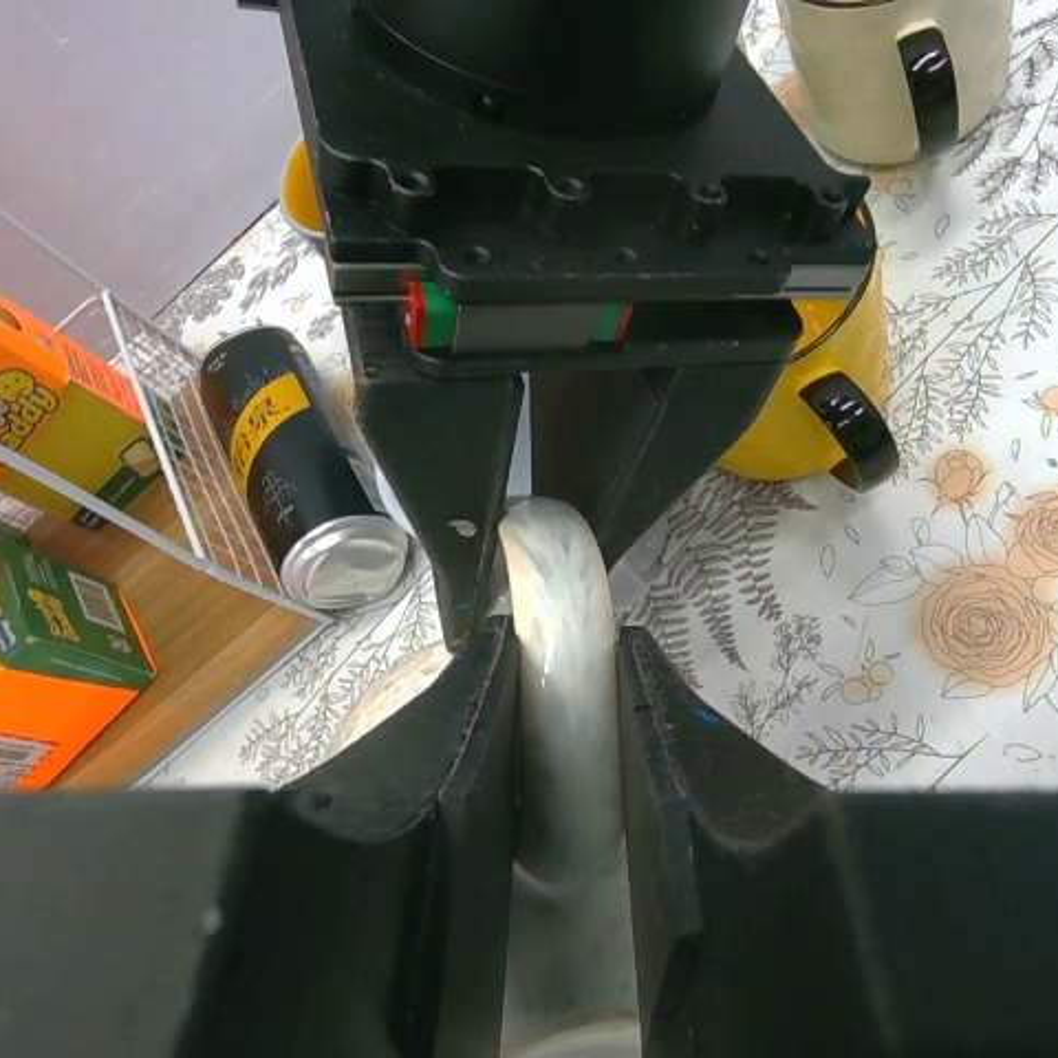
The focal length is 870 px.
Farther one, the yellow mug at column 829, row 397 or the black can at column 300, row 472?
the black can
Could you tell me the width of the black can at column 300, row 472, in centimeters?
4.8 centimeters
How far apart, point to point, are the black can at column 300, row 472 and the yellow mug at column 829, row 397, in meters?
0.222 meters
